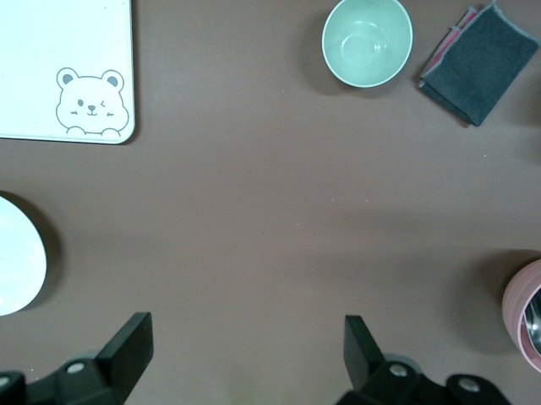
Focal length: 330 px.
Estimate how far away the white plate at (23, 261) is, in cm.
56.5
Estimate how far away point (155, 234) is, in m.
0.548
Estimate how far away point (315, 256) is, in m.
0.548
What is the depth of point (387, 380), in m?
0.099
